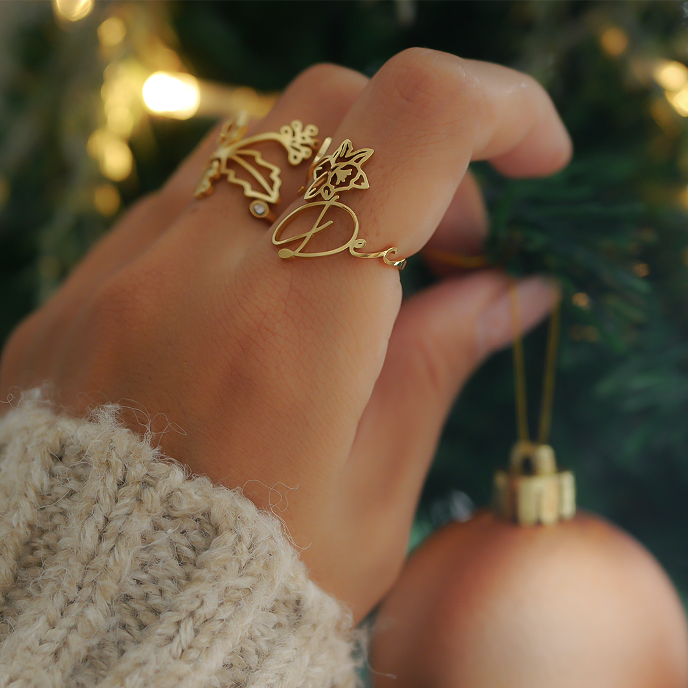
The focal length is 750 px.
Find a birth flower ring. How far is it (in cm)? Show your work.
Location: (327, 201)
Edges: (320, 257), (345, 140)
Span in the image = sqrt((345 - 320)**2 + (257 - 140)**2) = 120 px
Actual span ~ 1.9 cm
Distance = focal length * actual span / span in the image = 750 * 1.9 / 120 = 11.9 cm
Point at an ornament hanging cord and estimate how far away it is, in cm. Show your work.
Location: (546, 378)
Edges: (512, 283), (538, 443)
Span in the image = sqrt((538 - 512)**2 + (443 - 283)**2) = 162 px
Actual span ~ 3.4 cm
Distance = focal length * actual span / span in the image = 750 * 3.4 / 162 = 15.7 cm
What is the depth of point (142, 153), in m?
0.213
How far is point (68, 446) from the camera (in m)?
0.120
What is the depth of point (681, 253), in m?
0.170
